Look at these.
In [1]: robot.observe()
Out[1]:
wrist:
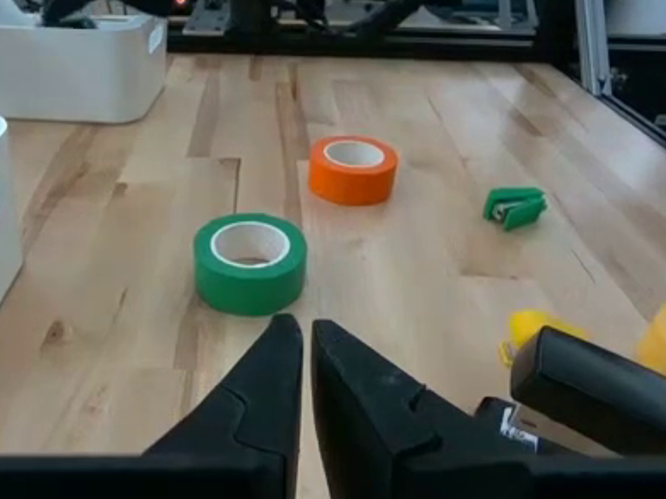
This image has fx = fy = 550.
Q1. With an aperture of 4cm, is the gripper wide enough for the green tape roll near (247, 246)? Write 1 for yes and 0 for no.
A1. 0

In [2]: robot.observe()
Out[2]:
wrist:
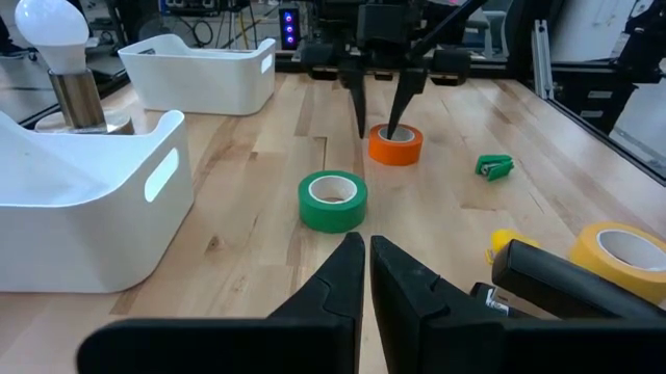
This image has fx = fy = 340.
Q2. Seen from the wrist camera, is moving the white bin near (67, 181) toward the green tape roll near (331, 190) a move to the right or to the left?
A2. right

